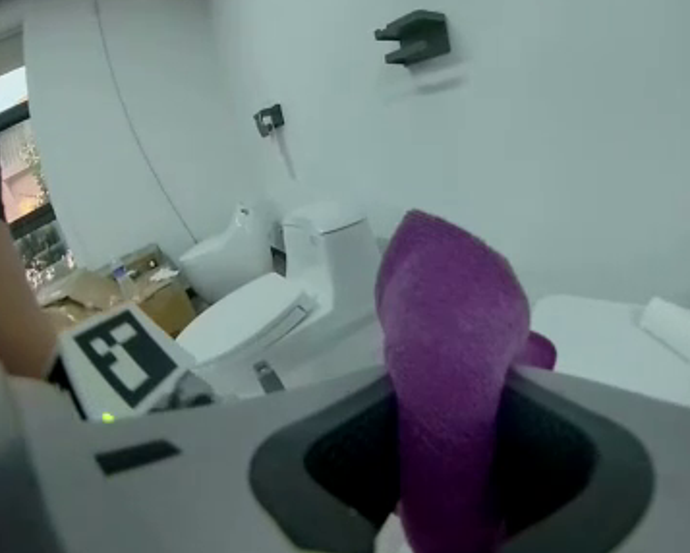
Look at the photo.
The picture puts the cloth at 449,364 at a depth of 8.4 centimetres.
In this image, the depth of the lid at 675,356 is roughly 23.6 centimetres.
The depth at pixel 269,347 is 86.5 centimetres.
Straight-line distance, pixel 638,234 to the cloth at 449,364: 62.2 centimetres.
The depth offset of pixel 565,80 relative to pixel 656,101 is 11.9 centimetres.
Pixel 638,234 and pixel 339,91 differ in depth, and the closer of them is pixel 638,234.
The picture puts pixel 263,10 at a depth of 116.7 centimetres.
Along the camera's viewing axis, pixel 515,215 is 62.1 centimetres out.
